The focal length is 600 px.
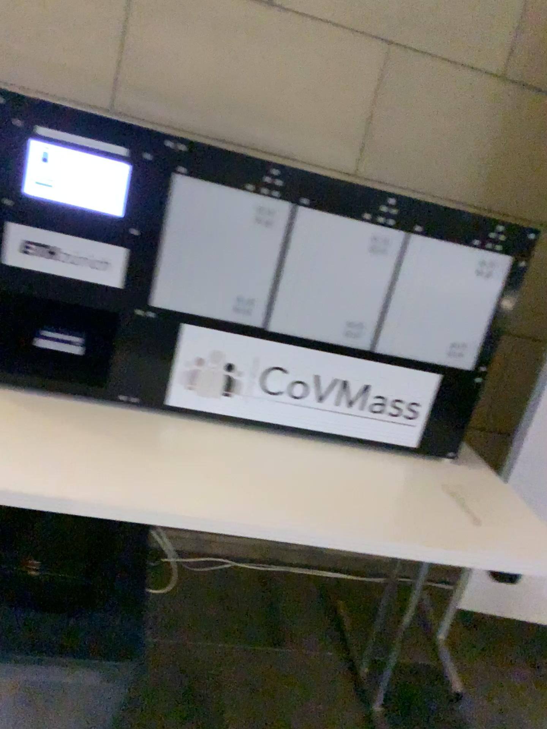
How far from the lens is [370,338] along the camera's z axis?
3.95 ft

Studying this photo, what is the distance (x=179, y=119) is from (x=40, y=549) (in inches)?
50.0

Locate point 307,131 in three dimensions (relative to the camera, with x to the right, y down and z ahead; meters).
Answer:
(0.11, -0.70, 1.87)

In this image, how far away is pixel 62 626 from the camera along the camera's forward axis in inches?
43.5

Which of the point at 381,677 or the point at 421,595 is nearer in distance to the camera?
the point at 381,677

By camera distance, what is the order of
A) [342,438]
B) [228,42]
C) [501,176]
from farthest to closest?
1. [501,176]
2. [228,42]
3. [342,438]

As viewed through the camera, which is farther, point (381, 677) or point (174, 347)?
point (381, 677)

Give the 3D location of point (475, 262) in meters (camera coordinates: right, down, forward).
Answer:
(0.40, -0.19, 1.19)

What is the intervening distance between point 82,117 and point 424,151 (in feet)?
4.10

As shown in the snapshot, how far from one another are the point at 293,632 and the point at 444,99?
1.68 meters

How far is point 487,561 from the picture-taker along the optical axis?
971mm

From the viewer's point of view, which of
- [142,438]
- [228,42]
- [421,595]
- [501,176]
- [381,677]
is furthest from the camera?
[501,176]

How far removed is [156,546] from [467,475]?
1035mm

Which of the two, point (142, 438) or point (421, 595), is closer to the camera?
point (142, 438)

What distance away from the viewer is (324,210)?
1.11 m

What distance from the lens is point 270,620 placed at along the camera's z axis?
1744 millimetres

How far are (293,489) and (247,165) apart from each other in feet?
1.87

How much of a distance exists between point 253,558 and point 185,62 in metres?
1.54

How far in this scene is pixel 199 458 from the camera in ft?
3.44

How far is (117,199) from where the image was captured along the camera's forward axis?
1049 millimetres

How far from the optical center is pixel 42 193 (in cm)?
103

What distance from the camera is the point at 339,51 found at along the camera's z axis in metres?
1.80

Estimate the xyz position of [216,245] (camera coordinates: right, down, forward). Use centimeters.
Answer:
(-10, -21, 111)
